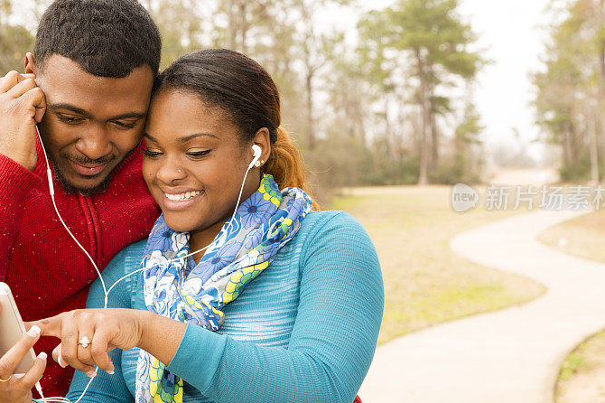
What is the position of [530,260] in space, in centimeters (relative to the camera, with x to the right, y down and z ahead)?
(416, 108, 1203)

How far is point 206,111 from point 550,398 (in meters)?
4.63

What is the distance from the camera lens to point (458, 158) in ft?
135

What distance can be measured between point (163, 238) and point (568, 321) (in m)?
6.78

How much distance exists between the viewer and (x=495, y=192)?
17.8 metres

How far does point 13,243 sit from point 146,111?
1.68ft

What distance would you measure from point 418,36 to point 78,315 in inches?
1443

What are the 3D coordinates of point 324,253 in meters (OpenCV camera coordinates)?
(0.06, 0.14, 1.72)

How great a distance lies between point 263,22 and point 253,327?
14264 mm

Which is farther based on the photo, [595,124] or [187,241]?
[595,124]

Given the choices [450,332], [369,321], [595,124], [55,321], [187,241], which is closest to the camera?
[55,321]

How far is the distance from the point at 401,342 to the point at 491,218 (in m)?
14.1

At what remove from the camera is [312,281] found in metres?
1.68

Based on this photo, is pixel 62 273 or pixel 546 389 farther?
pixel 546 389

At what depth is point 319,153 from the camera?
23.7 meters

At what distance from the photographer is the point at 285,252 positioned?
1838mm

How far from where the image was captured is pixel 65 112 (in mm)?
1750

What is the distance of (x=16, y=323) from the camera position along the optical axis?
4.52 ft

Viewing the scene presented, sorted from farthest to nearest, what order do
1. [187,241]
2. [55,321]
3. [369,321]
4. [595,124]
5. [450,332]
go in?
[595,124], [450,332], [187,241], [369,321], [55,321]

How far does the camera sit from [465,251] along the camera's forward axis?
13530 mm

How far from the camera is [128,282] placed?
2022 mm

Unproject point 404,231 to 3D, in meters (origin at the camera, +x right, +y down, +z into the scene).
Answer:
(2.71, 0.81, 17.51)
